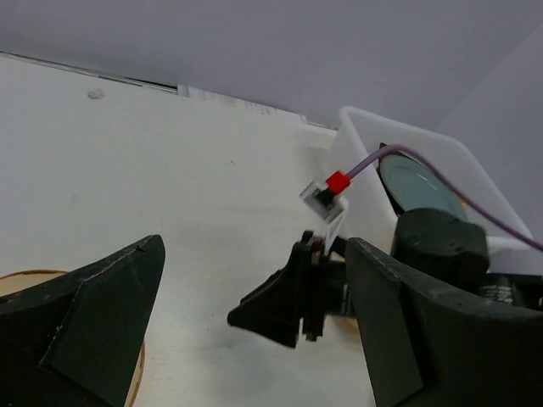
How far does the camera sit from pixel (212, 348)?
16.0 in
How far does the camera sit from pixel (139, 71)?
26.6 in
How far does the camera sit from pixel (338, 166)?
26.0 in
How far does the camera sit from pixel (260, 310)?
12.8 in
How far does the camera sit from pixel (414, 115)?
36.6 in
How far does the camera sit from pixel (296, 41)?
27.2 in
